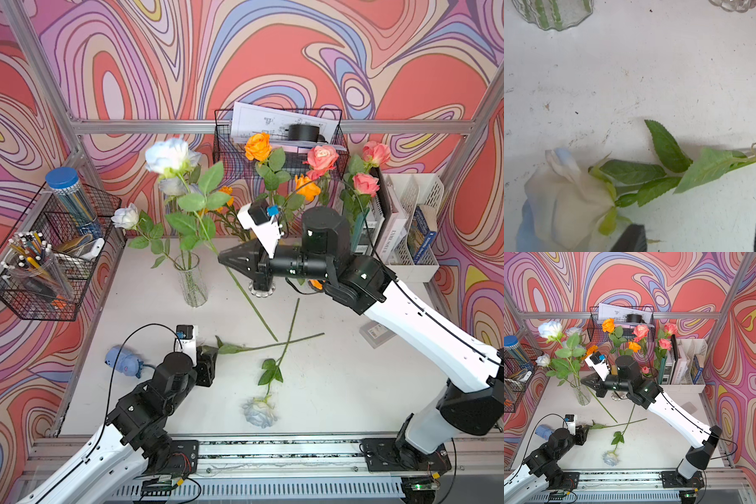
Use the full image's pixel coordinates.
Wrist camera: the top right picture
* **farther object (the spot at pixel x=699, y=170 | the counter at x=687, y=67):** the counter at x=687, y=67
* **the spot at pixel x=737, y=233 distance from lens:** 212 mm
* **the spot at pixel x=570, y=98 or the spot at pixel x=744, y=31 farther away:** the spot at pixel x=744, y=31
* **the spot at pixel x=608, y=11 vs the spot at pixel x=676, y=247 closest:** the spot at pixel x=676, y=247
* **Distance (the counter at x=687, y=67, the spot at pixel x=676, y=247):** 165 mm
